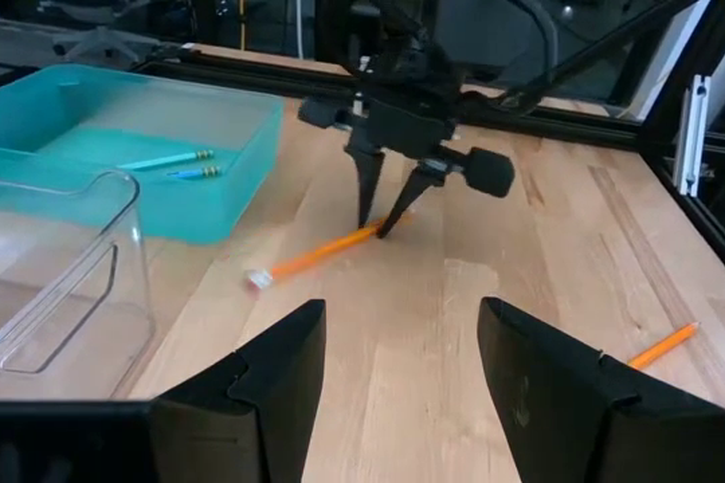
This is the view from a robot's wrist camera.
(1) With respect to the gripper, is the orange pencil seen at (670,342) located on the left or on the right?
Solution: Right.
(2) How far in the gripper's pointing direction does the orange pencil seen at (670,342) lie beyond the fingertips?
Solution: 188 millimetres.
